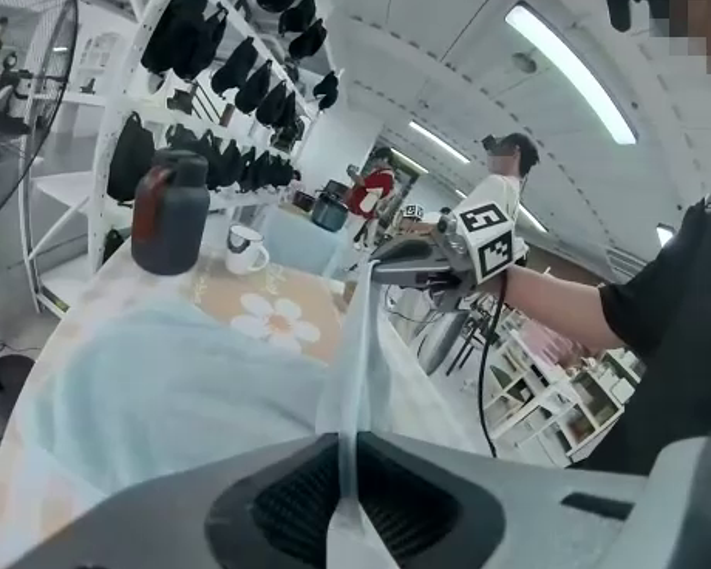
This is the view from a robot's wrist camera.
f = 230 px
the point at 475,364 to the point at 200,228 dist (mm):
3436
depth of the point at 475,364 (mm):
2943
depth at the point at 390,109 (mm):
4139
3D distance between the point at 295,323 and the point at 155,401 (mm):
294
